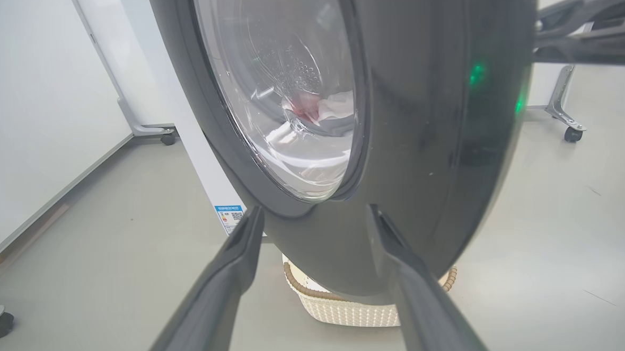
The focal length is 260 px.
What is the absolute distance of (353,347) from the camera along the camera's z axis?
0.442m

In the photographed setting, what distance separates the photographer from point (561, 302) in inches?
18.70

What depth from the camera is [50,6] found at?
73.0 centimetres

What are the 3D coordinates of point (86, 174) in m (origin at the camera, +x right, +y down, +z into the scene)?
(-0.742, -0.002, 0.833)

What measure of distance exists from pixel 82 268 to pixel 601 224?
1196 mm

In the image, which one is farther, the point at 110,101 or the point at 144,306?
the point at 110,101

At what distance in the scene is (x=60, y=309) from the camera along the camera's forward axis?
1.502 feet

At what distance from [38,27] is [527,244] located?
140.8 centimetres

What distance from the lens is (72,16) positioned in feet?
2.620

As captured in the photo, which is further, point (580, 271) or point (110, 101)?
point (110, 101)

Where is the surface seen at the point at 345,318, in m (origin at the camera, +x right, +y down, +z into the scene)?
(0.052, 0.226, 0.401)

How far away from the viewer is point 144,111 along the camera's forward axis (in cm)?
104.3

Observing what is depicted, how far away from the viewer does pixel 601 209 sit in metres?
0.639

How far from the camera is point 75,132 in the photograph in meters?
0.839

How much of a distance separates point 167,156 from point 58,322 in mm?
594

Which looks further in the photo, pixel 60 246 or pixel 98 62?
pixel 98 62

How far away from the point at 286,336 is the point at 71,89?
3.272 ft
